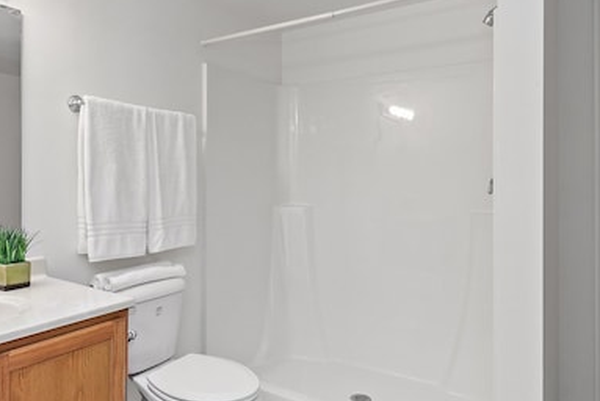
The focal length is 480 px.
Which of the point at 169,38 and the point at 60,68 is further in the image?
the point at 169,38

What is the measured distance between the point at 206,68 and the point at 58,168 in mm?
1005

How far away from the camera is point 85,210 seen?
1.90 meters

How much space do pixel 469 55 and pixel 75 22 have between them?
1.94 meters

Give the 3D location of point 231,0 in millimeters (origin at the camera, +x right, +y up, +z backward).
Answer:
(-385, 1104, -2595)

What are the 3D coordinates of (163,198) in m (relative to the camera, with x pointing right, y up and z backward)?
(-0.64, 0.01, -2.23)

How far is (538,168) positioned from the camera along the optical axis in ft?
5.37

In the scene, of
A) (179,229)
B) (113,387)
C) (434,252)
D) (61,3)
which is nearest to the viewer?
(113,387)

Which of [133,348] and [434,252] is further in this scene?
[434,252]

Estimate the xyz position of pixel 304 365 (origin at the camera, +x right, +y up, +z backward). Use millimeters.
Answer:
(17, -1002, -3030)

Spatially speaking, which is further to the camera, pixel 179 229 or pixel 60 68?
pixel 179 229

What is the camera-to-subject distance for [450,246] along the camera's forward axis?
8.94 feet

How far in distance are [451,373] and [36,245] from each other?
7.10ft

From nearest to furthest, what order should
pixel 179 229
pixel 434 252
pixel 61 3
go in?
pixel 61 3
pixel 179 229
pixel 434 252

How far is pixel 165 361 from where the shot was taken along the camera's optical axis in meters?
2.10

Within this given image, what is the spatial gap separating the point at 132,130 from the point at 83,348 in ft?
3.30

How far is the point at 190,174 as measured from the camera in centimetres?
236

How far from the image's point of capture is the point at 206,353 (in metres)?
2.63

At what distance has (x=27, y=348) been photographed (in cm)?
122

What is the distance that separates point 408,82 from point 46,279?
211cm

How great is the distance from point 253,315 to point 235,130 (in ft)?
3.70

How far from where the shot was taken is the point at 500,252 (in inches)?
67.8

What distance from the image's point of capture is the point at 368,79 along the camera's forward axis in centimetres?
291
